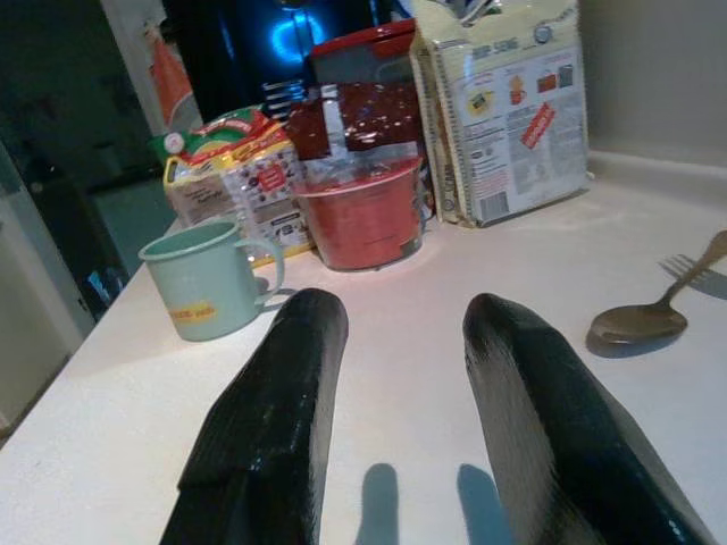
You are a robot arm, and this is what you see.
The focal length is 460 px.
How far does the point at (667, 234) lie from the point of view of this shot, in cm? 34.6
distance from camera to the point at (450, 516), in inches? 6.9
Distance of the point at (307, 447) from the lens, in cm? 6.0
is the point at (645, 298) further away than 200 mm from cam yes
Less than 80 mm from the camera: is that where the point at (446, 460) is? no
